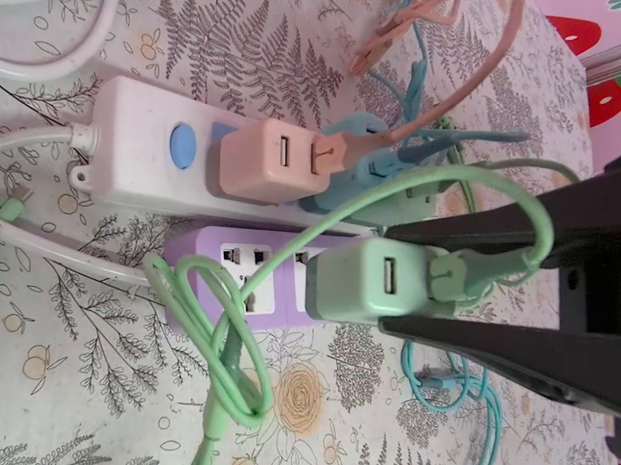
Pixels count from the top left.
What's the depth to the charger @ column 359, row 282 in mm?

165 millimetres.

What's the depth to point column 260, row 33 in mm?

303 millimetres.

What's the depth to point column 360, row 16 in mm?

392 millimetres.

